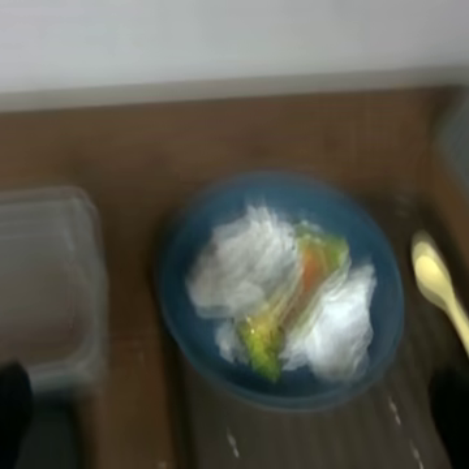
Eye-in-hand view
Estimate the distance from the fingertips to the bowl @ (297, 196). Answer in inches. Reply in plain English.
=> The bowl @ (297, 196) sits 12.5 inches from the gripper's fingertips.
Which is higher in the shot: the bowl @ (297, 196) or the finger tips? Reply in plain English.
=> In the shot, the bowl @ (297, 196) appears higher than the finger tips.
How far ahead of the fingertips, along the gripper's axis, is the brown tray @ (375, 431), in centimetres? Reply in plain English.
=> Projected onto the approach axis, the distance from the fingertips to the brown tray @ (375, 431) comes to 16.4 centimetres.
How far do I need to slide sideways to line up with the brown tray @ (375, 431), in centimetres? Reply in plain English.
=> I need to move sideways to line up with the brown tray @ (375, 431), and the move is 11.8 centimetres to the right.
